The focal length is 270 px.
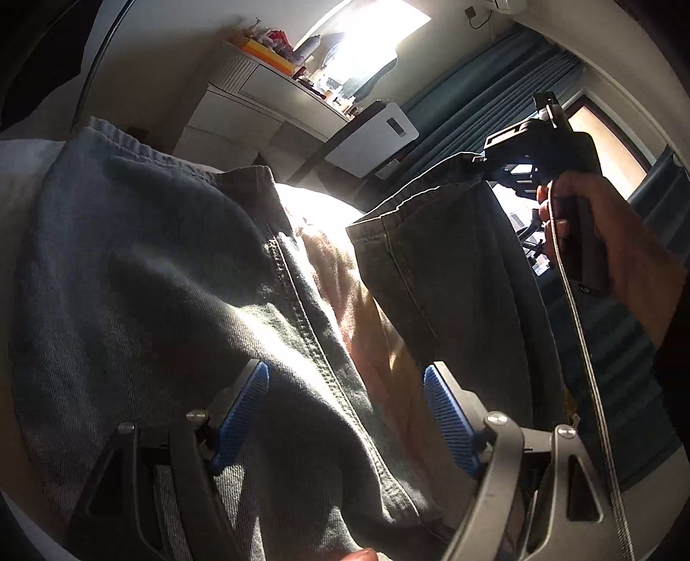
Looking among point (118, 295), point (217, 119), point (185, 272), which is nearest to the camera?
point (118, 295)

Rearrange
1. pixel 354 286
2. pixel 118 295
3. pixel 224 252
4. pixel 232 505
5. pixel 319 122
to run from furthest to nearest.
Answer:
1. pixel 319 122
2. pixel 354 286
3. pixel 224 252
4. pixel 118 295
5. pixel 232 505

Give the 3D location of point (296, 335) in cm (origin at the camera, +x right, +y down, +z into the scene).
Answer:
(-3.3, 2.9, 17.8)

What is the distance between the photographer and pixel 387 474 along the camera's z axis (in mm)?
142

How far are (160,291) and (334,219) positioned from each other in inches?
10.07

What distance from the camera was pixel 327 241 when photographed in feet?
0.945

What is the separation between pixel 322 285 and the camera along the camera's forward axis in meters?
0.255

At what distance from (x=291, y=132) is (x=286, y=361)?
3.402 ft

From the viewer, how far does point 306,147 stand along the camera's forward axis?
100.6cm

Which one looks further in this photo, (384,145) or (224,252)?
(384,145)

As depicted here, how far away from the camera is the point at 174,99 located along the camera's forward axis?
72.6 cm

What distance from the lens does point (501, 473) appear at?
48 millimetres

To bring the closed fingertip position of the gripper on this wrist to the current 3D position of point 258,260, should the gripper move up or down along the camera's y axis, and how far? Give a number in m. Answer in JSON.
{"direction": "up", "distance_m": 0.060}

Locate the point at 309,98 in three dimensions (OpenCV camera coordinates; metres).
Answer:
(-0.133, -0.735, 0.791)

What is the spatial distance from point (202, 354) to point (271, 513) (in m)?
0.086

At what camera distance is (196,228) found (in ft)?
0.515

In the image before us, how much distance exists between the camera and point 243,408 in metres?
0.088

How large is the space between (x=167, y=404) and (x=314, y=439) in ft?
0.252

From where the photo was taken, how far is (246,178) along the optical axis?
0.208 metres

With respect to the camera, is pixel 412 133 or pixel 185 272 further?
pixel 412 133

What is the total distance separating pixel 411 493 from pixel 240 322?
155 millimetres

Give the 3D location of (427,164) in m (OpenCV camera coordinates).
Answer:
(0.494, -0.772, 1.385)

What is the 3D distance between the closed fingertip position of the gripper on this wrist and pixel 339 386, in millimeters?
52

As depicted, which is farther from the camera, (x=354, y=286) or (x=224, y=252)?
(x=354, y=286)

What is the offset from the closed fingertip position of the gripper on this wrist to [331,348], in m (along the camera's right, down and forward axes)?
(-0.009, 0.005, 0.058)

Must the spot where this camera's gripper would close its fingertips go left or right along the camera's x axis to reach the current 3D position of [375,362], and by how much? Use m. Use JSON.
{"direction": "right", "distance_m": 0.028}

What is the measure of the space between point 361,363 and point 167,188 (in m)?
0.208
